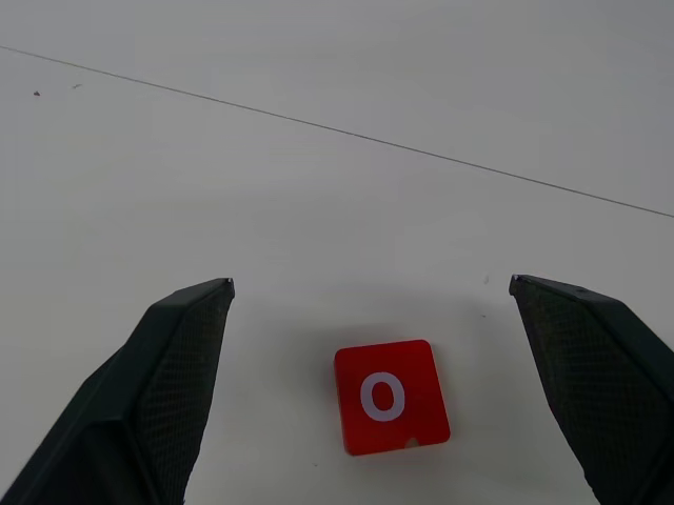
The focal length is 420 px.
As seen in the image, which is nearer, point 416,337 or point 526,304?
point 526,304

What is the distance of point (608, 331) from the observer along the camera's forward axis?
6.9 cm

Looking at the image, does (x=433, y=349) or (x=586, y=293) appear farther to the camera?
(x=433, y=349)

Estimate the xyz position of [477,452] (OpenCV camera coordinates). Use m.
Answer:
(0.042, 0.057, 0.117)

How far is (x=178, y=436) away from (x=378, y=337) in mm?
78

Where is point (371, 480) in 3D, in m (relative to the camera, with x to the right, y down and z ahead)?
(0.011, 0.063, 0.114)

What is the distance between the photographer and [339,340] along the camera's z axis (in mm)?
134

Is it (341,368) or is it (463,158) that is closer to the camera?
(341,368)

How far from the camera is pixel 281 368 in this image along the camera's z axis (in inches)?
4.95

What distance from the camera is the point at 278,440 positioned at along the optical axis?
11.5cm

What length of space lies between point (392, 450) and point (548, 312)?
59 mm

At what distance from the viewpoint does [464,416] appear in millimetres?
124

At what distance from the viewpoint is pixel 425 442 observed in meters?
0.116

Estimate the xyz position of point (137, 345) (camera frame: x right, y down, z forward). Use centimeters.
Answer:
(-3.1, 1.5, 6.6)

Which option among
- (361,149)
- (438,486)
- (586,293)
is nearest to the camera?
(586,293)

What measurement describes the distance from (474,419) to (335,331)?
4.9 cm

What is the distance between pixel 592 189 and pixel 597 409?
5.69 inches

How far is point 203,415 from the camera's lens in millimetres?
81

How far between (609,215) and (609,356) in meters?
0.136

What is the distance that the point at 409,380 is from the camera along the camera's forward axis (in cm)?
12.5

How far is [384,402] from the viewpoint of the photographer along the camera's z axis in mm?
121

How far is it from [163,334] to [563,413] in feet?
0.250

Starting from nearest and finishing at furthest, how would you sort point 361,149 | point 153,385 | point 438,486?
1. point 153,385
2. point 438,486
3. point 361,149
